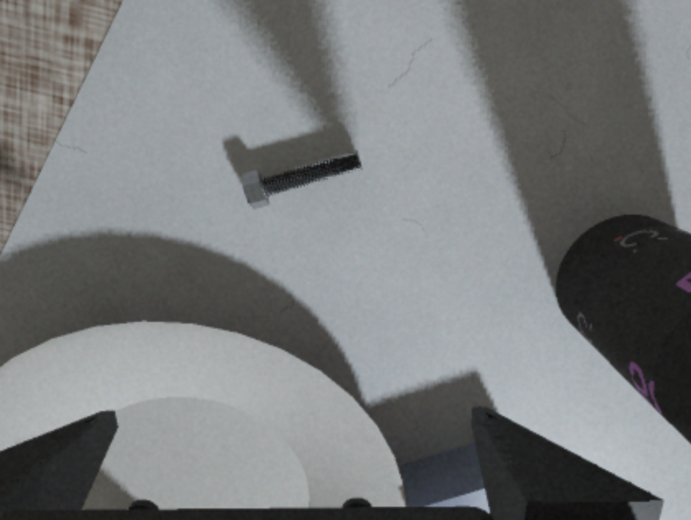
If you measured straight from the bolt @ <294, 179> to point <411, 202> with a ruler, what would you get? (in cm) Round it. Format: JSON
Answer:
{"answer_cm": 4}
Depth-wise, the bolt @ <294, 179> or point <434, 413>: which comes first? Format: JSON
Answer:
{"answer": "bolt @ <294, 179>"}
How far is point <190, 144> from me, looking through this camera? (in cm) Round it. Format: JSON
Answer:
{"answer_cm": 16}
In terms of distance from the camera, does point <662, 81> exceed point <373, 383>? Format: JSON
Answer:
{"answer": false}
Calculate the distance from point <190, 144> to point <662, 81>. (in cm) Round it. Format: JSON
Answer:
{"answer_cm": 14}
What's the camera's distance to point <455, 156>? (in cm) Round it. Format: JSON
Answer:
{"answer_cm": 16}
